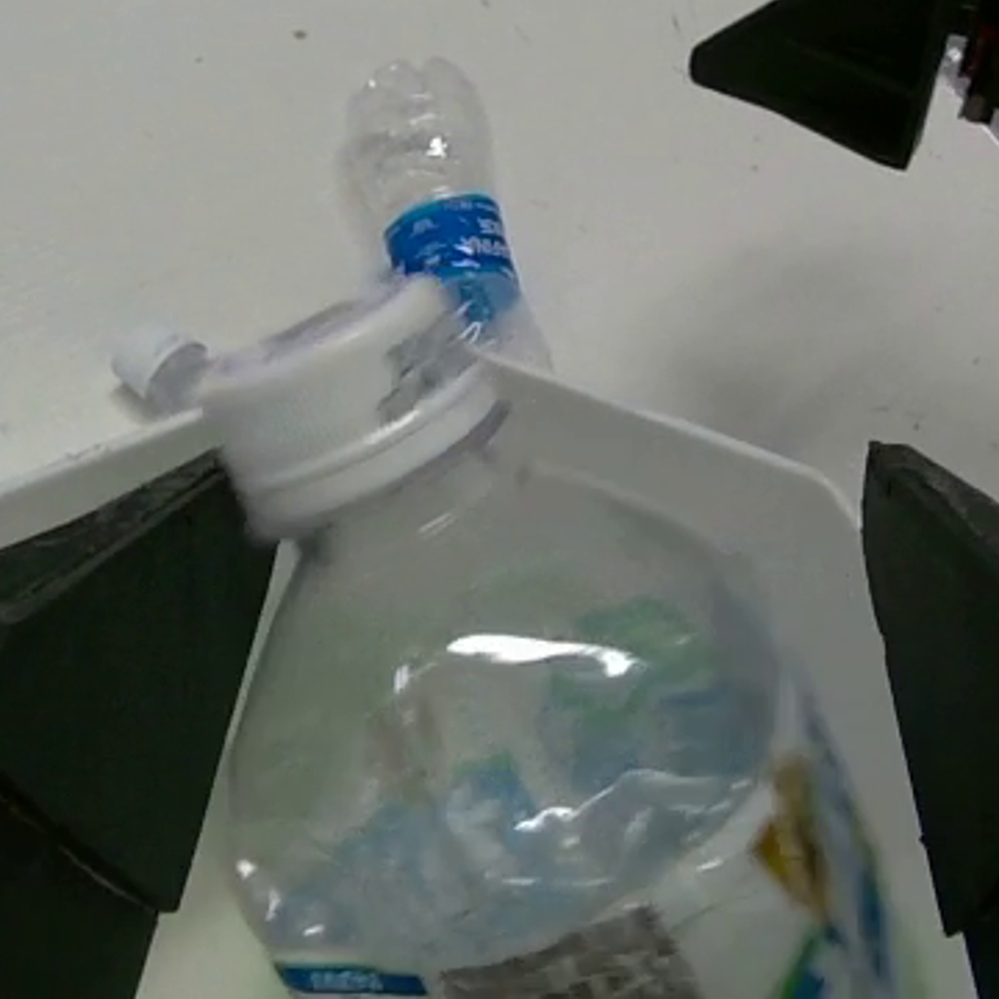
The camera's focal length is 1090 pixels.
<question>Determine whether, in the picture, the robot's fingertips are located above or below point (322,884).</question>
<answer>above</answer>
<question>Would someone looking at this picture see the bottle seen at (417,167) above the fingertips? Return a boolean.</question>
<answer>true</answer>
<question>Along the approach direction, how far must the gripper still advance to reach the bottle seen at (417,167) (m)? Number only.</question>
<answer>0.340</answer>
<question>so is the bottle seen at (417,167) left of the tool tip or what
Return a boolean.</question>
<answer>true</answer>
